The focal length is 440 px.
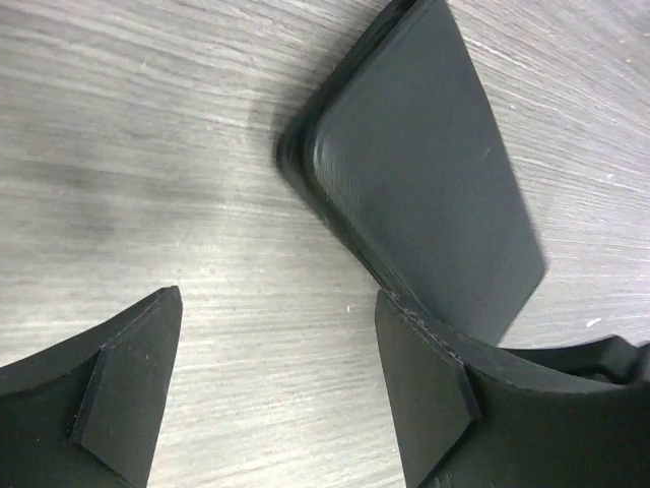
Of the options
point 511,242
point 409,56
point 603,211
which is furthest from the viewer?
point 603,211

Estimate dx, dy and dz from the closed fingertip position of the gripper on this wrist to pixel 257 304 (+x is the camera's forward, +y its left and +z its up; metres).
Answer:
(0.064, 0.016, -0.011)

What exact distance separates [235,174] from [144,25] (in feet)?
0.21

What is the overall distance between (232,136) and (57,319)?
9.9 centimetres

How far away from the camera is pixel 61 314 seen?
0.16 metres

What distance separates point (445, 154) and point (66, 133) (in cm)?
17.6

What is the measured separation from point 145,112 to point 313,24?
0.08 meters

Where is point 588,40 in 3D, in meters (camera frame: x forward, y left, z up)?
(0.307, -0.175, 0.136)

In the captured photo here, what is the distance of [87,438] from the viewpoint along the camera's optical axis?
0.08m

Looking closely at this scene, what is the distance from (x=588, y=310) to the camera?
1.496 feet

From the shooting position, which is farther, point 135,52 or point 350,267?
point 350,267

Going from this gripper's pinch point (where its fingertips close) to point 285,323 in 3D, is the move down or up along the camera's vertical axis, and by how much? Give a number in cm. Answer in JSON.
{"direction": "down", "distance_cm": 2.3}

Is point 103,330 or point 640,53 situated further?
point 640,53

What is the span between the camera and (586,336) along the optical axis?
0.48 metres

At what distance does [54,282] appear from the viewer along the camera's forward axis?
153mm

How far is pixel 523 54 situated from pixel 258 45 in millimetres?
178

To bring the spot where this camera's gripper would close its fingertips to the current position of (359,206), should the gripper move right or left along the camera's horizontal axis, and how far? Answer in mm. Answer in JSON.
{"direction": "right", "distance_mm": 32}

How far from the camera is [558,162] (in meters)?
0.33

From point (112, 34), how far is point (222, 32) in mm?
41

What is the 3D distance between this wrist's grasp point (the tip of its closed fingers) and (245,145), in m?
0.07

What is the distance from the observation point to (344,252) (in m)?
0.24

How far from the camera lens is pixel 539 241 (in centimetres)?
35.4

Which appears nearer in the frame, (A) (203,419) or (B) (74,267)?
(B) (74,267)

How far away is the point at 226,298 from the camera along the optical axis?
0.20 m

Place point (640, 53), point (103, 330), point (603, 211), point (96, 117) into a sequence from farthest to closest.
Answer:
1. point (603, 211)
2. point (640, 53)
3. point (96, 117)
4. point (103, 330)

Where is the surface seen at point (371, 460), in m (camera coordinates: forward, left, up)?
(0.316, -0.032, -0.154)

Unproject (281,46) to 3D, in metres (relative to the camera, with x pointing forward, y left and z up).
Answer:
(0.179, 0.018, 0.081)
